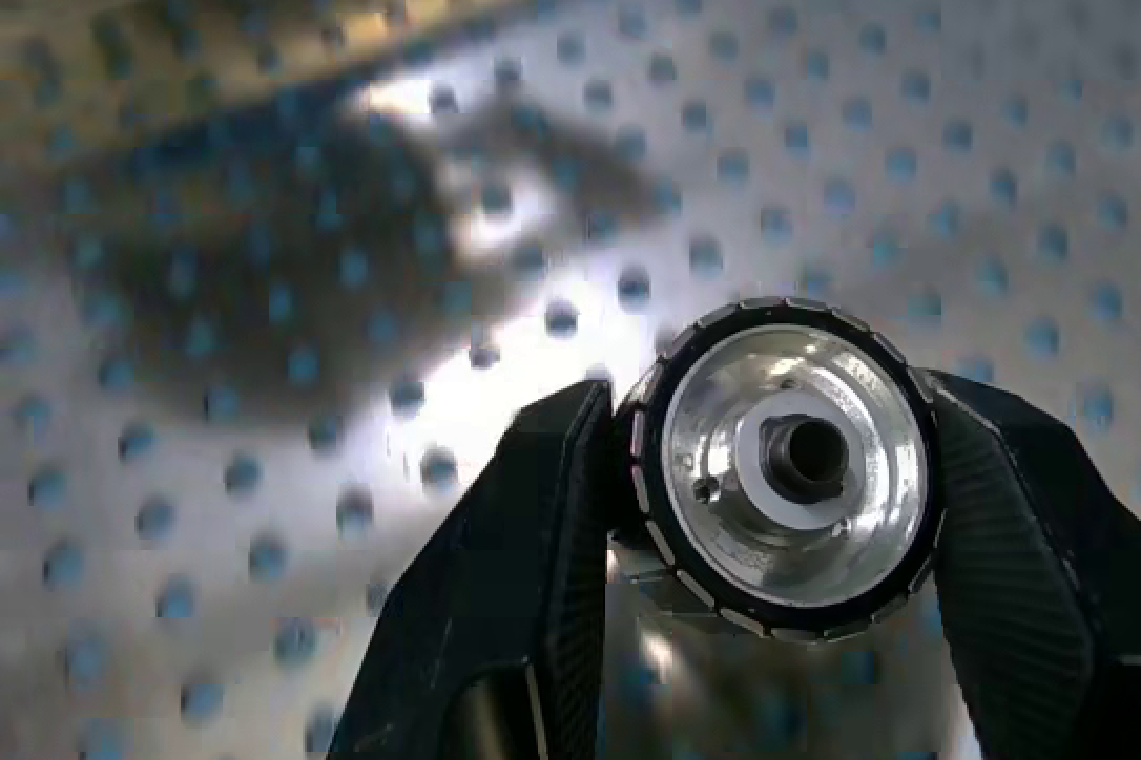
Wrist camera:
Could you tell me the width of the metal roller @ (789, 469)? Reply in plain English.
For the metal roller @ (789, 469), the width is 0.035 m.
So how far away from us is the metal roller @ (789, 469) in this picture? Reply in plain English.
The depth of the metal roller @ (789, 469) is 0.088 m.
